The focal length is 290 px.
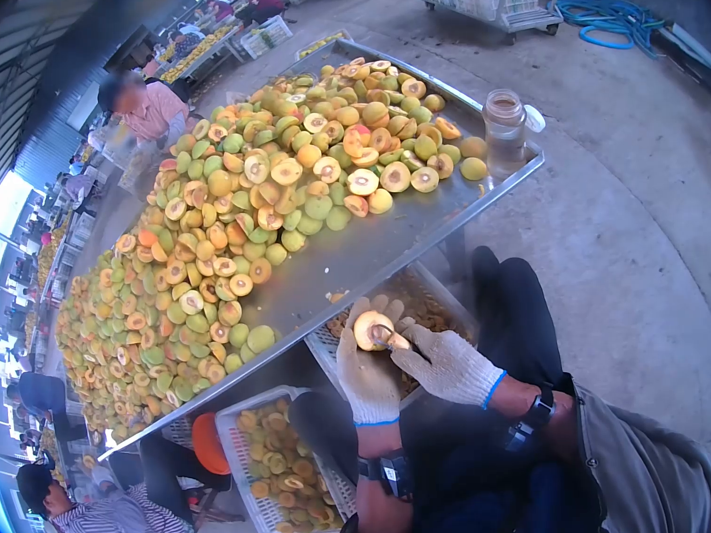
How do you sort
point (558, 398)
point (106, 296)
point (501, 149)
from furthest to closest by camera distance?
point (106, 296)
point (501, 149)
point (558, 398)

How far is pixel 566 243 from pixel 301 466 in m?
1.177

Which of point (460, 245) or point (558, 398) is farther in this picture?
point (460, 245)

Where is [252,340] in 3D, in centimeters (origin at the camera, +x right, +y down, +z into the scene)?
(-24.5, 17.5, 64.0)

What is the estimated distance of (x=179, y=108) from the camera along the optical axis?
3.998 ft

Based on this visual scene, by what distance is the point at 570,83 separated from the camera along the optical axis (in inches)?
40.28

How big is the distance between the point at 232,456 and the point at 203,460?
0.303m

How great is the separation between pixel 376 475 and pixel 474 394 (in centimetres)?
17.9

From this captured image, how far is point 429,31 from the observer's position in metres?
1.567

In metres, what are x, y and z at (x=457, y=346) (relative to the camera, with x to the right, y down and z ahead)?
(0.126, 0.099, 0.334)

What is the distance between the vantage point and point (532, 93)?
3.624 feet

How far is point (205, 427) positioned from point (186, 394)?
52.8 cm

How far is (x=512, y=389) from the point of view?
29.6cm

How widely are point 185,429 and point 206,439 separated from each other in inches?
7.00

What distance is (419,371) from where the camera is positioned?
1.101 feet

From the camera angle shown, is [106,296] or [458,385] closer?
[458,385]

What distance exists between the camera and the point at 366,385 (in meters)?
0.357

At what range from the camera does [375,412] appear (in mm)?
354

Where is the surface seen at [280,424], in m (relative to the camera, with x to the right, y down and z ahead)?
(-0.231, 0.481, 0.770)

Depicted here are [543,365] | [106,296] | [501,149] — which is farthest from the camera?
[106,296]

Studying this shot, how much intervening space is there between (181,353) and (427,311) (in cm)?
73.1

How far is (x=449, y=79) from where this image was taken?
4.420ft
